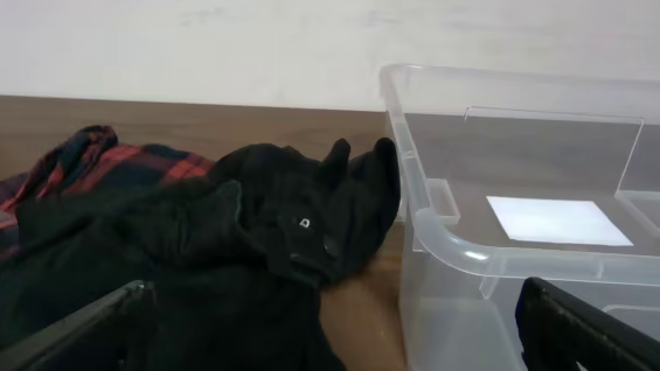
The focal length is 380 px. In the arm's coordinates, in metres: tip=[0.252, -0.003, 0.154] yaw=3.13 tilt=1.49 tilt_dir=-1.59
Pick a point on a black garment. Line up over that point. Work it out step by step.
Black garment: at (269, 217)
Spot straight below the gripper: below the picture
Offset right in the picture ≈ -0.038 m
Offset up in the picture ≈ 0.163 m
Picture right, in the arm's axes = (cos(yaw), sin(yaw)) = (cos(3.13), sin(3.13)) = (-1.000, 0.012)
Picture up, in the arm's axes = (-sin(yaw), cos(yaw)) = (-0.012, -1.000)
Move = offset right * picture right + offset up * picture up = -0.038 * (-1.000, 0.012) + 0.163 * (-0.012, -1.000) = (0.036, -0.163) m
Goal = tip + move = (0.252, -0.003) + (0.036, -0.163) = (0.288, -0.166) m
Distance to move = sqrt(0.036^2 + (-0.163)^2) = 0.167 m
Lined up before the move (within 0.02 m)? 0.167 >= 0.02, so no
